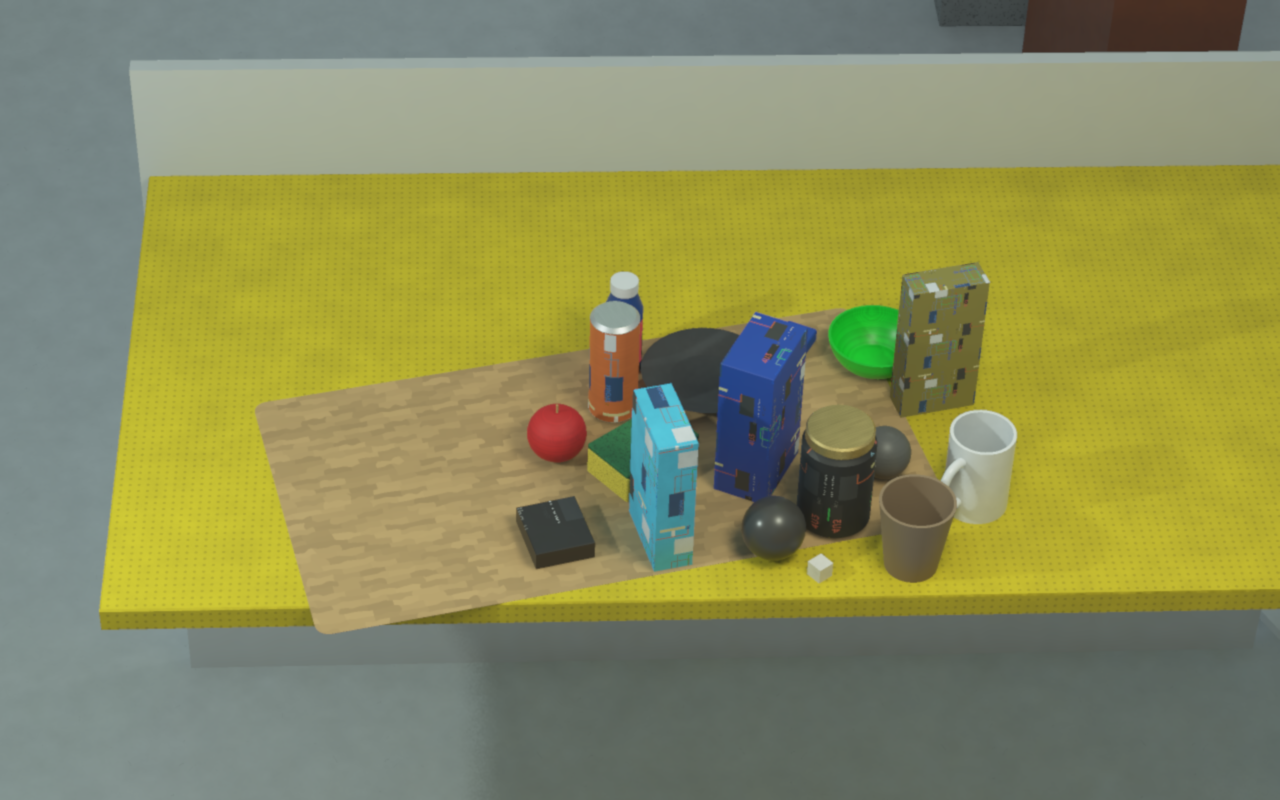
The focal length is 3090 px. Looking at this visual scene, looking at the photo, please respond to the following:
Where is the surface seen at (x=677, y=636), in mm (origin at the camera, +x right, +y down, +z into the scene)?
(51, 322, 4211)

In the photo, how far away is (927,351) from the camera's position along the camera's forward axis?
330.4cm

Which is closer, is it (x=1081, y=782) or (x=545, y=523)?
(x=545, y=523)

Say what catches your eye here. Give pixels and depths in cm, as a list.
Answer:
- cup (915, 525): 319.3 cm
- jar (837, 471): 314.6 cm

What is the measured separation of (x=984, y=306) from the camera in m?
3.284

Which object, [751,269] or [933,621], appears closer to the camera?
[751,269]

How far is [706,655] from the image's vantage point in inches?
166.88

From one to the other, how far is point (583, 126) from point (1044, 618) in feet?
3.466

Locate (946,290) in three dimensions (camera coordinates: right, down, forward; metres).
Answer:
(0.323, -0.115, 3.253)

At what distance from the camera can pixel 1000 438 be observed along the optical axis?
323.4 cm

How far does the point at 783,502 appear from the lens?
3.160 m

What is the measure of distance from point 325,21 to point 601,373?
7.277ft

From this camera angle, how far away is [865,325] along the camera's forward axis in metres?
3.445

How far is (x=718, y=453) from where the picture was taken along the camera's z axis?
3231mm

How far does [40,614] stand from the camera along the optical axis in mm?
4274

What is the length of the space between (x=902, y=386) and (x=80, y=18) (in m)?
2.459

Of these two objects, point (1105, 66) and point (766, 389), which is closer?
point (766, 389)

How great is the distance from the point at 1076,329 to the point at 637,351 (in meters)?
0.530
